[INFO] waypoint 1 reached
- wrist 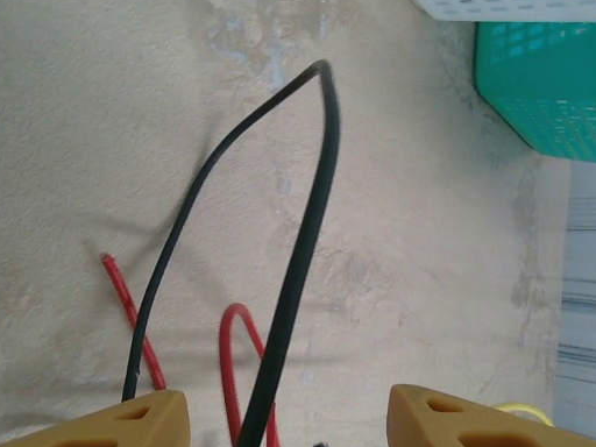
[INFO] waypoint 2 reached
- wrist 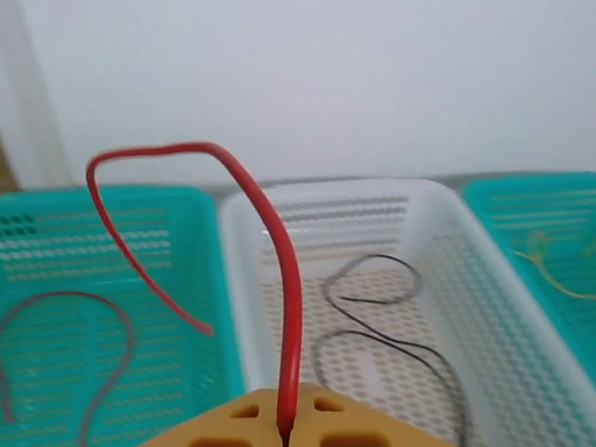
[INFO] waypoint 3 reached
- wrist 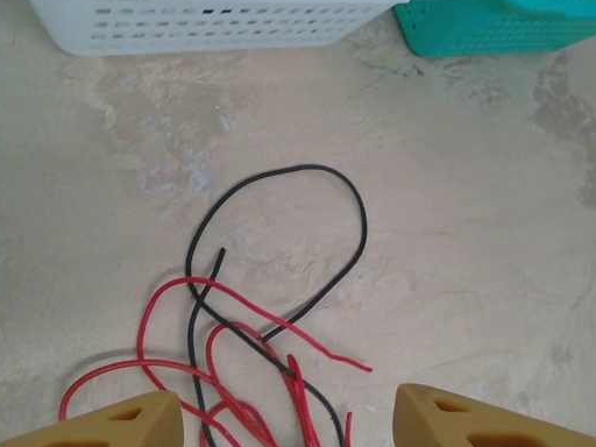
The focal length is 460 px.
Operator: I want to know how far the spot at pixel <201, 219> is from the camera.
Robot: Roughly 0.267 metres.
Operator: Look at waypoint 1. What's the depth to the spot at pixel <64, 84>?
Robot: It's roughly 0.125 metres from the lens.
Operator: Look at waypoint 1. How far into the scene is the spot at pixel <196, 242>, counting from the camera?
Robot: Looks like 0.159 metres.
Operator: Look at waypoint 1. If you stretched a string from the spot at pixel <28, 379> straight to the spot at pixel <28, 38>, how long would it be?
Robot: Somewhere around 0.091 metres.
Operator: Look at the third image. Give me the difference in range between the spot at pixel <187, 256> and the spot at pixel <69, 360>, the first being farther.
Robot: Roughly 0.039 metres.
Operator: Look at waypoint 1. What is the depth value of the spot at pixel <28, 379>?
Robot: Estimated at 0.117 metres.
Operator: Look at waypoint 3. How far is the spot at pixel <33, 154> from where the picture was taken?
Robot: 0.238 metres, roughly.
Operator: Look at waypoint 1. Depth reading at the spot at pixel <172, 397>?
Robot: Depth: 0.085 metres.
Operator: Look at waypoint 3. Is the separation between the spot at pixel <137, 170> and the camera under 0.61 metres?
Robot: Yes
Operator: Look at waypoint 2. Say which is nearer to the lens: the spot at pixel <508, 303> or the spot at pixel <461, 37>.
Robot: That would be the spot at pixel <508, 303>.
